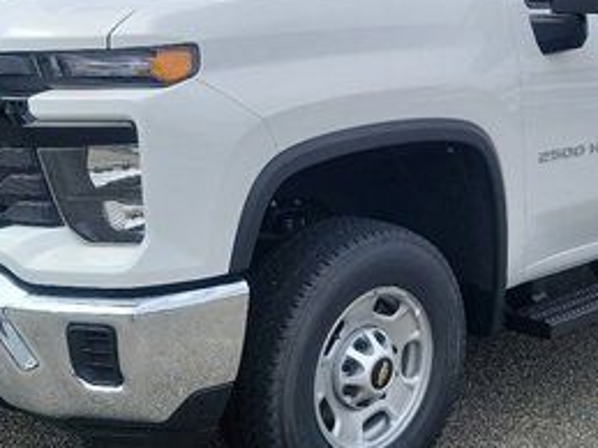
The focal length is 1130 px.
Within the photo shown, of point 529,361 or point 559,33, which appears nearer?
point 559,33

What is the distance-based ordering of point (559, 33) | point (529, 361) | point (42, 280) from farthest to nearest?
1. point (529, 361)
2. point (559, 33)
3. point (42, 280)

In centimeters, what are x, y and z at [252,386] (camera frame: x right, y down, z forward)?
(-12, 41, 290)

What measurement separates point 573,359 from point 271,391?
195 centimetres

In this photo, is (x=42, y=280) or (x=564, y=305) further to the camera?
(x=564, y=305)

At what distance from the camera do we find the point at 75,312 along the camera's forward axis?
8.58ft

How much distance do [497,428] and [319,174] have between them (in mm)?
1178

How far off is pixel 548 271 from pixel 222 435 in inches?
48.7

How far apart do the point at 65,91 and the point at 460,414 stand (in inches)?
75.9

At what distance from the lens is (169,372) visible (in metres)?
2.68

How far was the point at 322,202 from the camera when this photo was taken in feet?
11.2

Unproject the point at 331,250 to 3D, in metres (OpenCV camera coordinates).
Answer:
(0.09, 0.07, 2.98)

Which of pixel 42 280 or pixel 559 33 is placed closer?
pixel 42 280

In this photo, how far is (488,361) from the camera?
14.6ft

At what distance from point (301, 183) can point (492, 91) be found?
2.10 feet

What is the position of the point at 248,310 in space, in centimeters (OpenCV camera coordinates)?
(-12, 21, 281)

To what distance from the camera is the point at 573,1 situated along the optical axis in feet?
10.7

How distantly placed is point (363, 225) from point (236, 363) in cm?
58

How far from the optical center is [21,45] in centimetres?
261

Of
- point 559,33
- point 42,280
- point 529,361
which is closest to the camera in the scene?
point 42,280

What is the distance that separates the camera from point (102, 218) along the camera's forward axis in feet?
8.75

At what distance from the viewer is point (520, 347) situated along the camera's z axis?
4.60 meters

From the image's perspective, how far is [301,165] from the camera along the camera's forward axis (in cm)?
283
